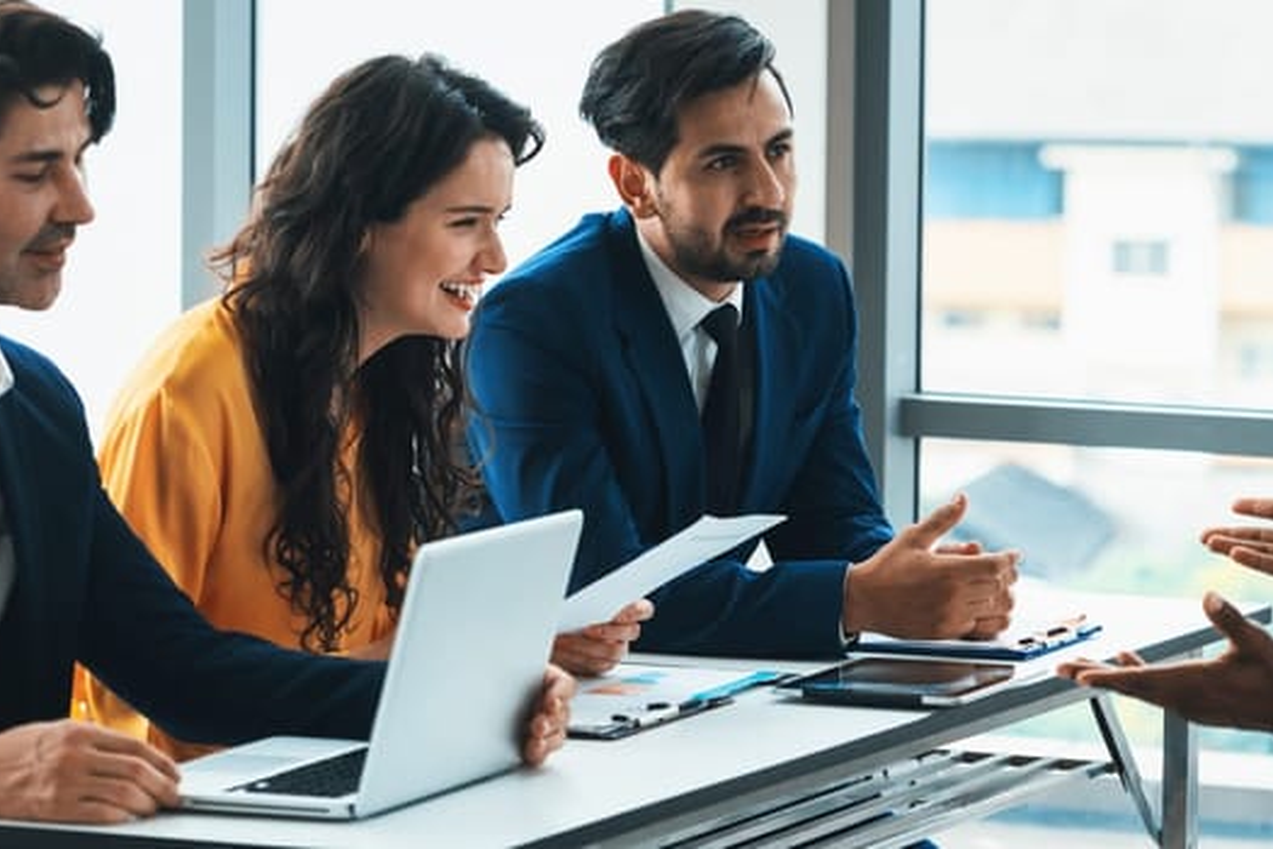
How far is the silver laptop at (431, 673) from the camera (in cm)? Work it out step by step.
Edge pixels: (242, 815), (578, 511)
Real size ≈ 40.4 cm
Size in the image = √((578 − 242)² + (815 − 511)²) = 453 px
Focal length ≈ 2720 px
Depth = focal length × real size ÷ size in the image = 2720 × 40.4 ÷ 453 = 242.6 cm
